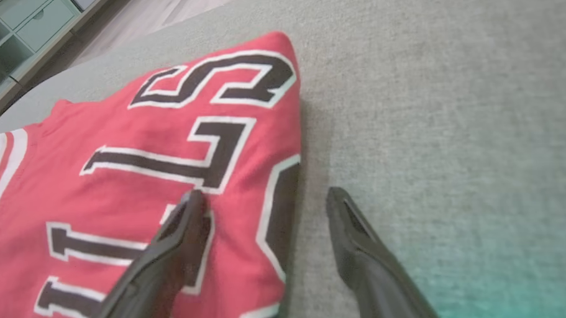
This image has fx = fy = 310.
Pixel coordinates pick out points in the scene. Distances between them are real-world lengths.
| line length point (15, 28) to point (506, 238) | 228.1 centimetres |
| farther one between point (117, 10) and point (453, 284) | Point (117, 10) |
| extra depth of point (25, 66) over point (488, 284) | 154.6 centimetres |
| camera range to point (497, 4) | 12.9 centimetres |
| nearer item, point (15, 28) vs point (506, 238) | Point (506, 238) |
